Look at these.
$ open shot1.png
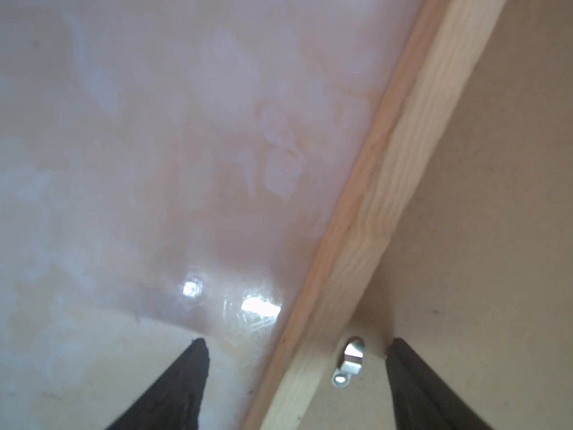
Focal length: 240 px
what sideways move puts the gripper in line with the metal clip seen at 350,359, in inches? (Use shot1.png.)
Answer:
Should be 1.0 in to the right.
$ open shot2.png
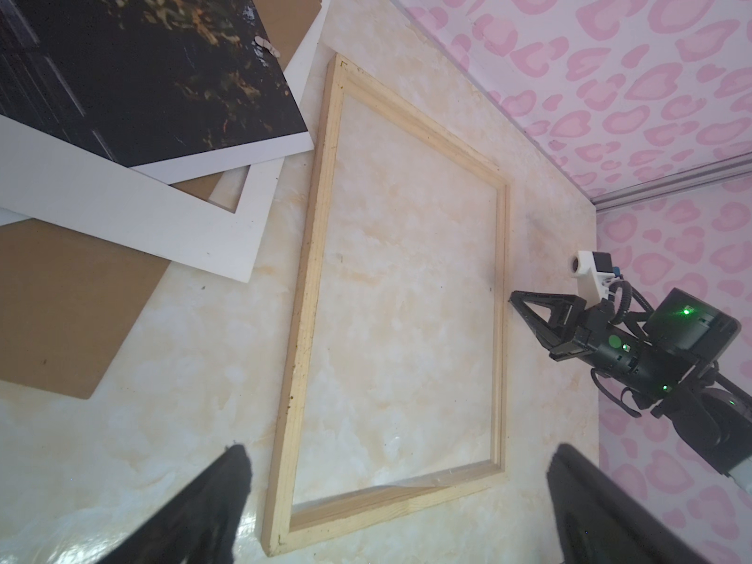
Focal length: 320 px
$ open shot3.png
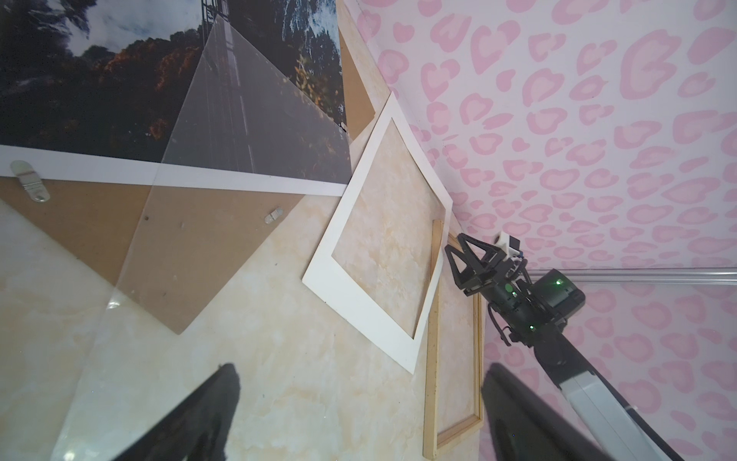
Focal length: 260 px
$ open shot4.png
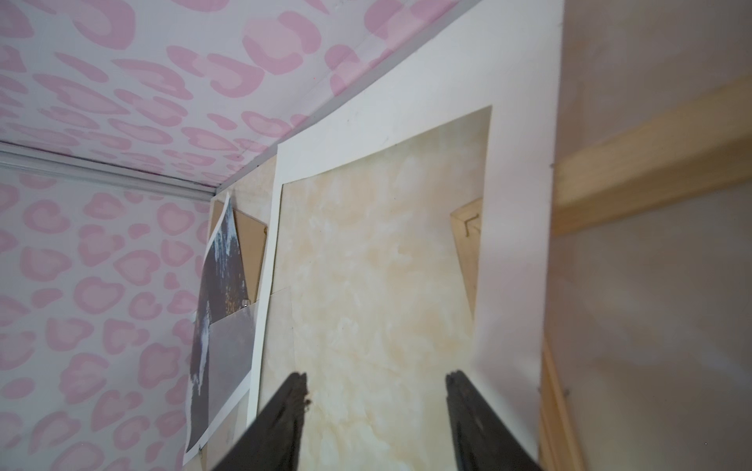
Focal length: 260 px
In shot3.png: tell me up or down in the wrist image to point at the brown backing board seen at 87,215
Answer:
I'd say up.
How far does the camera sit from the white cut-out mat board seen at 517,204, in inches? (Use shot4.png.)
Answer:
Close to 3.8 in.
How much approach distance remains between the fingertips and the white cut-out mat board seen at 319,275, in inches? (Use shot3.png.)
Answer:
Approx. 7.9 in.
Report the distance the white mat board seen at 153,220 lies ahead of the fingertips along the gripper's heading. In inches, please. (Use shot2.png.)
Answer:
I'd say 6.5 in.
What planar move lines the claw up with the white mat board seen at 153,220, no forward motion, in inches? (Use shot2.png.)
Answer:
Go 6.9 in to the left and 0.9 in up.
